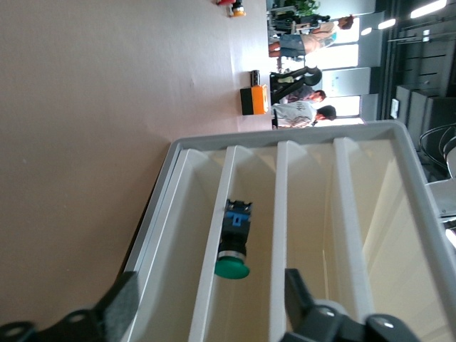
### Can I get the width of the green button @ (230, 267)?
About 3.2 centimetres

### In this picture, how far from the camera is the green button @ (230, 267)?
About 26.4 centimetres

